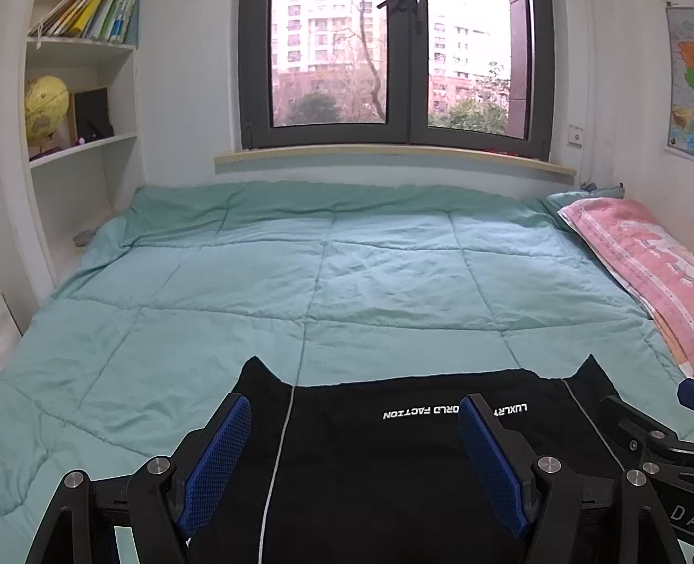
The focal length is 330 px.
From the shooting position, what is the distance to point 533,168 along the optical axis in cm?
105.1

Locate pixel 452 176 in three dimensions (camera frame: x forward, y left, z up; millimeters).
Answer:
(1084, -367, 381)

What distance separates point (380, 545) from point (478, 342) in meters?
0.41

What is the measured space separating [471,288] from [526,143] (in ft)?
2.80

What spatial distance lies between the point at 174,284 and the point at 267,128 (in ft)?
2.32

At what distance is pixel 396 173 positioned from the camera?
1086 millimetres

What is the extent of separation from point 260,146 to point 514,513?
1.26 meters

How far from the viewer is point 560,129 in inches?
39.40

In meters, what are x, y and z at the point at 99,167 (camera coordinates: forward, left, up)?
(0.950, 0.959, 0.468)

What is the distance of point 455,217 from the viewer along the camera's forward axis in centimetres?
100.0

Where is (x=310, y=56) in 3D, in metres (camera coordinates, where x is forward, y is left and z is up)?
(1.000, 0.142, 0.835)

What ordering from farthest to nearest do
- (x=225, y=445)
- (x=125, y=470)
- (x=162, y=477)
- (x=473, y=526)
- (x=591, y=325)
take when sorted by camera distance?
(x=591, y=325), (x=125, y=470), (x=473, y=526), (x=225, y=445), (x=162, y=477)

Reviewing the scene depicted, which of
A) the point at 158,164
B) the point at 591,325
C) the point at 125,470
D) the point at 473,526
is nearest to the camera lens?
the point at 473,526

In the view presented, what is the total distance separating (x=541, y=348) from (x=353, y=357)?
0.34 m

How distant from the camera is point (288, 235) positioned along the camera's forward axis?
0.90m

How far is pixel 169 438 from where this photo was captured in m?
0.36

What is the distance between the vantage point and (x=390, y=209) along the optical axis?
3.376 ft

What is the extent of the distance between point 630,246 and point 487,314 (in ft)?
1.81

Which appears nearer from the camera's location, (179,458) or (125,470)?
(179,458)

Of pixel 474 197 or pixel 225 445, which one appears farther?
pixel 474 197

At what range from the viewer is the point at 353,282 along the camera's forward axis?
27.46 inches

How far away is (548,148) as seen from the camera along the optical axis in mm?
1096

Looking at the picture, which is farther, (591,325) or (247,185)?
(247,185)
